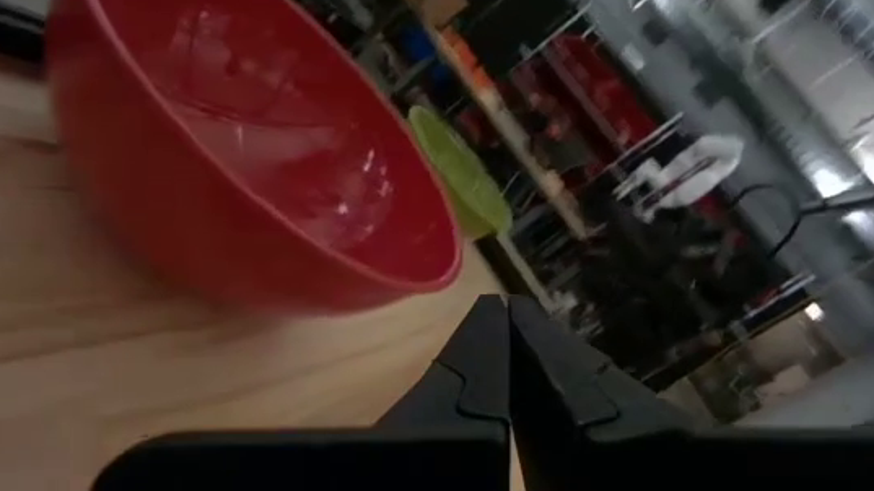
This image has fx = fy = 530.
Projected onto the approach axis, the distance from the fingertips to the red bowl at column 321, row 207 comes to 25.3cm.
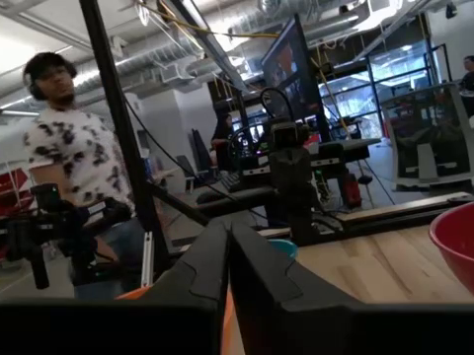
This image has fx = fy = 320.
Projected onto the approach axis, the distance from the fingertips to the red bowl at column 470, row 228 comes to 22.2cm.
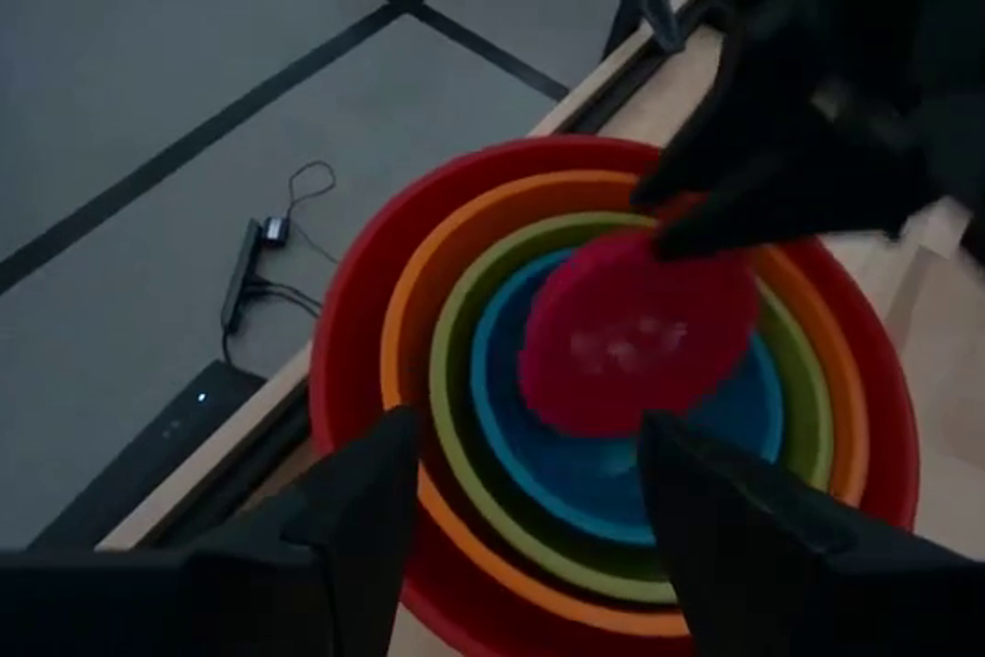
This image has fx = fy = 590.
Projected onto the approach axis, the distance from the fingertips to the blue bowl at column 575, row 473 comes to 14.1cm.
